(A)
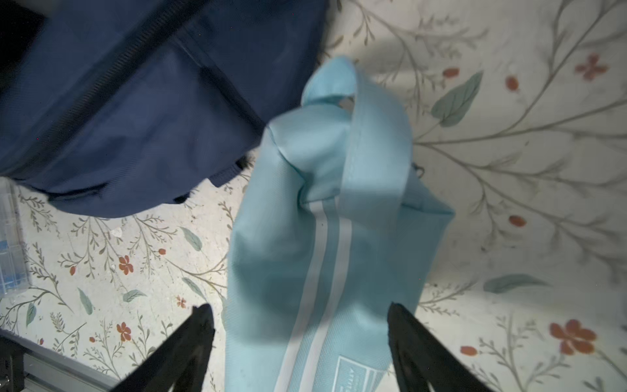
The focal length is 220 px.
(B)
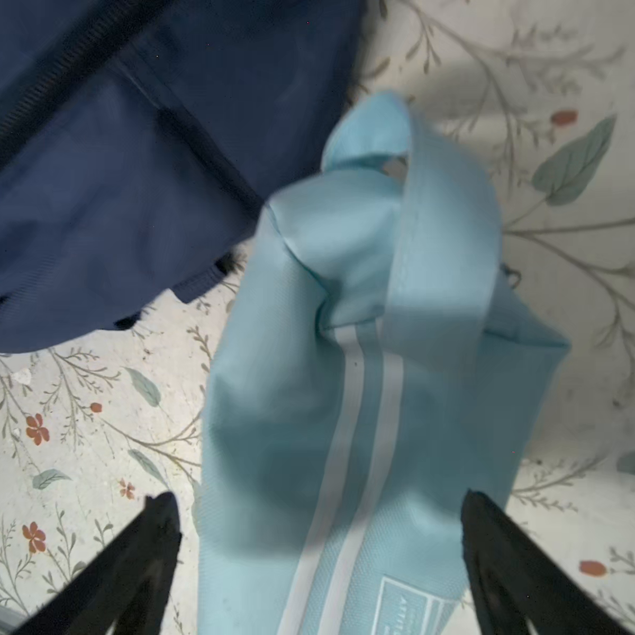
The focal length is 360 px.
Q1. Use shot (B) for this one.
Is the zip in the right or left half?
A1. Left.

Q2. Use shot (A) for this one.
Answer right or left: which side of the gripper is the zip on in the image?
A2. Left.

